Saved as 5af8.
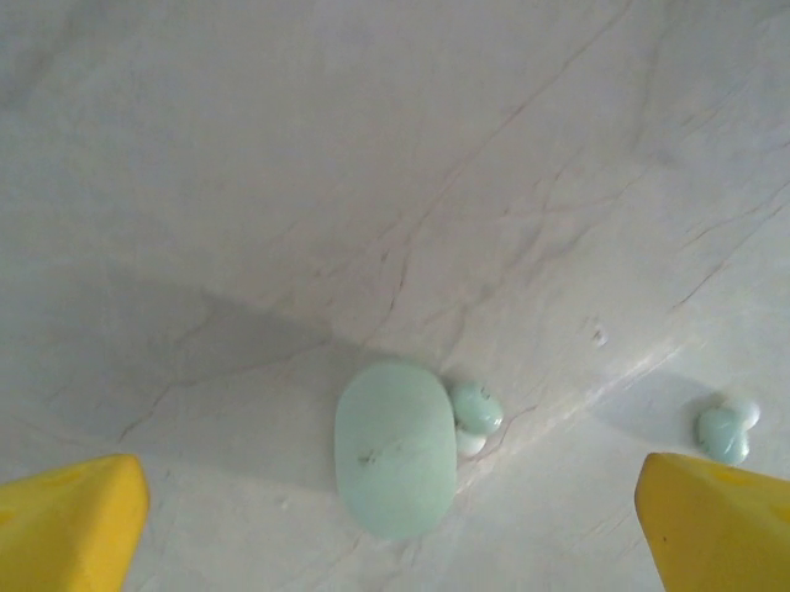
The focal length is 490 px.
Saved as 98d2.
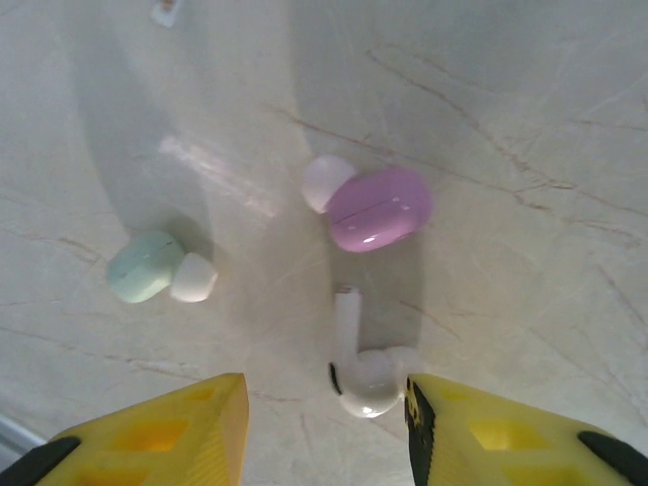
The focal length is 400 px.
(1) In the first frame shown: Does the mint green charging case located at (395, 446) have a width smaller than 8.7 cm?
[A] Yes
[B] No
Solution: A
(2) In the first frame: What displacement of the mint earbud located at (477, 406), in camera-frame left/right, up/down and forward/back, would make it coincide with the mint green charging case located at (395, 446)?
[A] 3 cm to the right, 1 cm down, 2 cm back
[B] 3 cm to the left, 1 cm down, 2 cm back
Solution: B
